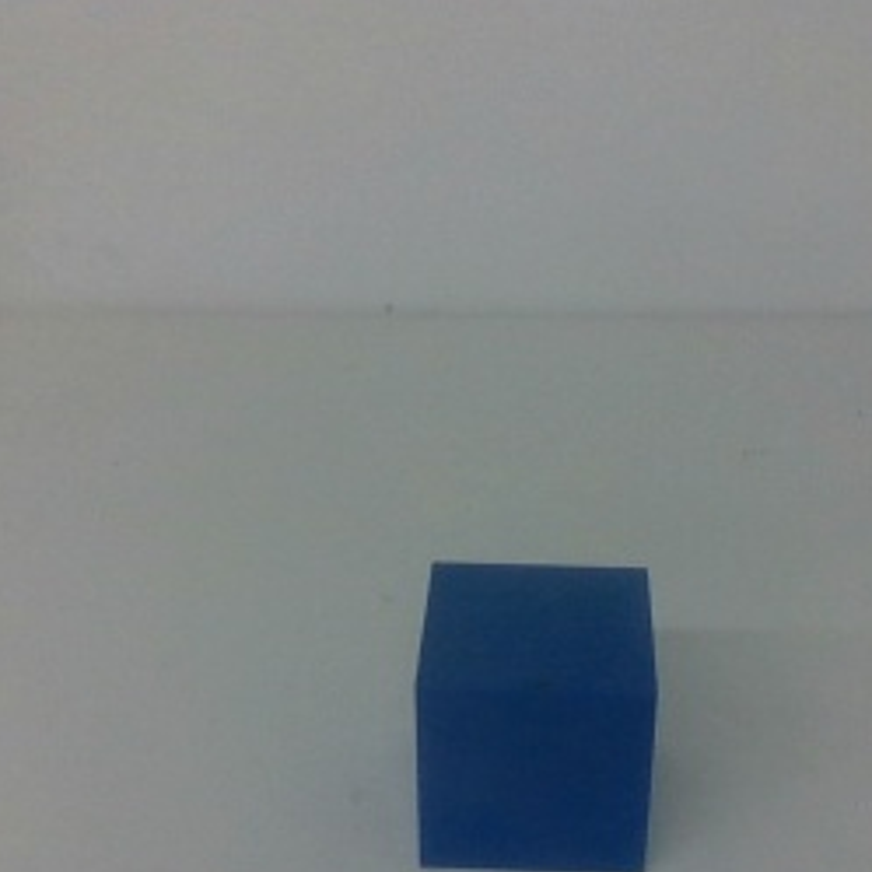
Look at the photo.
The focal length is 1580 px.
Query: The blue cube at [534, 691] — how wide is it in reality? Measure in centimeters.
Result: 4.9
